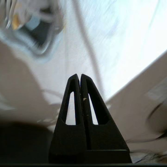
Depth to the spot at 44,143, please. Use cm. 52.0cm.
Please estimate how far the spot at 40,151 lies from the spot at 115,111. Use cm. 31.0cm.
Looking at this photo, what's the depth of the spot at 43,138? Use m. 0.543m.
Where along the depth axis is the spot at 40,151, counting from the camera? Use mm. 480mm.
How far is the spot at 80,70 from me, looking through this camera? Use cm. 43.3cm.
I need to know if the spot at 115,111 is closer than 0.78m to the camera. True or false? True.
